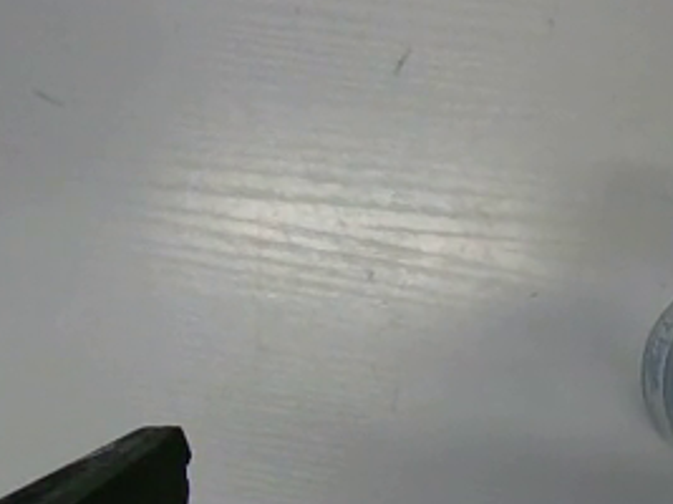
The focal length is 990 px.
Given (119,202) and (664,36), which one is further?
(119,202)

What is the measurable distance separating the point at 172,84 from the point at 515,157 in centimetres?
11.4

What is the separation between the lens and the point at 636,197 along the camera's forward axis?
31.5 centimetres

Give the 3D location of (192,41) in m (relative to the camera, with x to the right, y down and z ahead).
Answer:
(-0.045, -0.068, 0.340)

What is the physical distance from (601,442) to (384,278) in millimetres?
89

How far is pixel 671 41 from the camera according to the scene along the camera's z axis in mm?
316

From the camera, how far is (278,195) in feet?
1.092

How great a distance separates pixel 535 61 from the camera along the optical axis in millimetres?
323

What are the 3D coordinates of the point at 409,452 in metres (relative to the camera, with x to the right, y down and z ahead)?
(0.024, 0.066, 0.322)

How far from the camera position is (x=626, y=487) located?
12.21 inches

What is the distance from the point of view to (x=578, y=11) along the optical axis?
32.1 cm

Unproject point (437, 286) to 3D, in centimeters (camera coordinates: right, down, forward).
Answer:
(3.3, 1.1, 32.3)

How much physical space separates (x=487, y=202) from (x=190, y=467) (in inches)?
5.15

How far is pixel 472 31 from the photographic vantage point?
1.070ft

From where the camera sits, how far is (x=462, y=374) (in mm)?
320

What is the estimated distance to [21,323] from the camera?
0.343 m

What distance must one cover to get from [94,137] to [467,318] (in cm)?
13.6

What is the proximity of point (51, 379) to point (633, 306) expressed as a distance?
193mm

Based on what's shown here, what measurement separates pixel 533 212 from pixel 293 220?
7.8 centimetres

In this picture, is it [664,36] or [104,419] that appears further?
[104,419]
